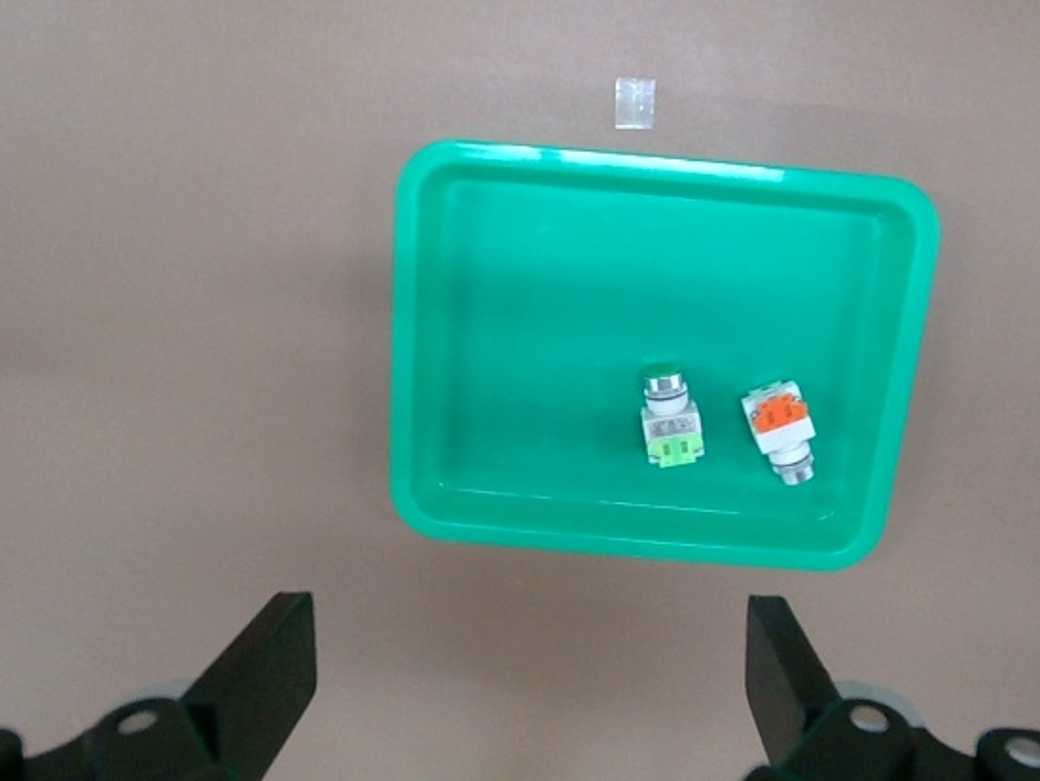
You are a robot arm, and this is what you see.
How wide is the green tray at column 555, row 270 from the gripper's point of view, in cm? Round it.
33 centimeters.
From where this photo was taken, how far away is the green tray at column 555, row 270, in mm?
485 millimeters.
